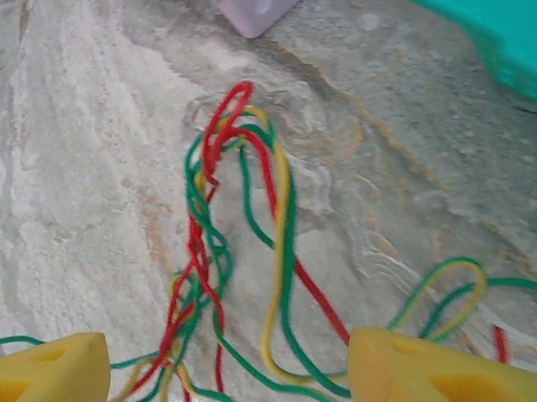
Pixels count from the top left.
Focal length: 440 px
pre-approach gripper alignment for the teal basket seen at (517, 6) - right by 0.06 metres; up by 0.07 metres
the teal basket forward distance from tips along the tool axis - 0.03 metres
